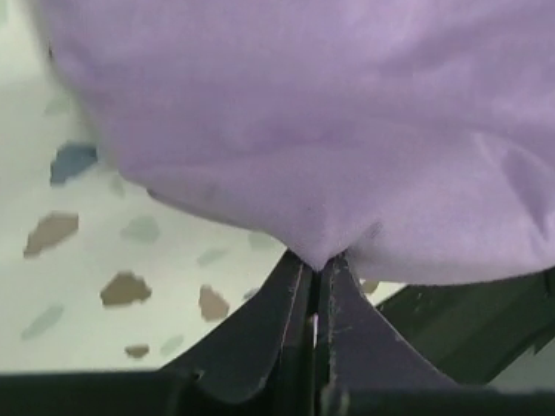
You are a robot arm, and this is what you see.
How far away from the viewer does pixel (x=277, y=342) sit? [m]
Answer: 0.087 m, roughly.
How far away from the viewer does pixel (x=466, y=46) sit? [m]
Answer: 0.256 m, roughly.
How far away from the viewer does pixel (x=493, y=2) sit? [m]
Answer: 0.261 m, roughly.
How far away from the viewer does pixel (x=173, y=353) sit? [m]
Answer: 0.261 m, roughly.
How far away from the viewer does pixel (x=33, y=259) sit? [m]
Answer: 0.219 m, roughly.
How far away from the viewer does pixel (x=45, y=43) sit? [m]
Answer: 0.198 m, roughly.
Where along the depth axis is pixel (x=323, y=296), counting from the camera? [m]
Answer: It's about 0.107 m away.
